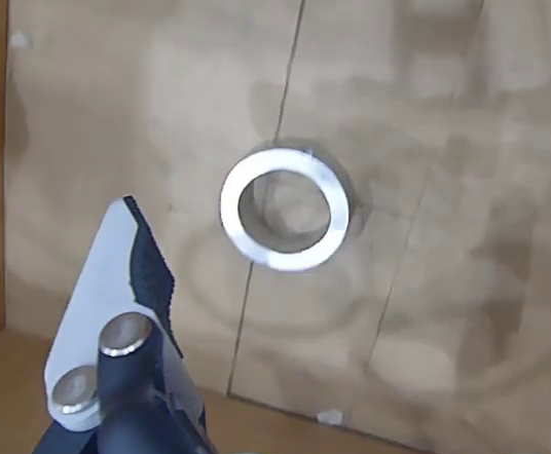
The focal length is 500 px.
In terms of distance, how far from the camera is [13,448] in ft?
0.677

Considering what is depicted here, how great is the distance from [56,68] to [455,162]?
16.8cm

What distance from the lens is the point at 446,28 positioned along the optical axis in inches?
6.49

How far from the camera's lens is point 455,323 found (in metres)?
0.215

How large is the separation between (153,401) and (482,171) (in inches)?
5.68

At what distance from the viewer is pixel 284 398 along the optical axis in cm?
25.5

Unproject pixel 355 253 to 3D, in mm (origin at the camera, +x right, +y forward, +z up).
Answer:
(33, 217, -14)

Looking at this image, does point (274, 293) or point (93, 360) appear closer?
point (93, 360)

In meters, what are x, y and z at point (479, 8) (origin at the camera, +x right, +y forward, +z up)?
(0.069, 0.158, 0.075)

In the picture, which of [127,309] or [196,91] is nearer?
[127,309]

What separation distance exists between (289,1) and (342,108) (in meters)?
0.045

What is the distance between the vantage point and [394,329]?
0.743 feet

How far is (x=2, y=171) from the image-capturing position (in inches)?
9.71

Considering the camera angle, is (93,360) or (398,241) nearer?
(93,360)

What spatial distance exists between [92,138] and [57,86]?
0.025 m

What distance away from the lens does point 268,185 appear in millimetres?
210

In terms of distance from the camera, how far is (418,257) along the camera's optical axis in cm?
20.9
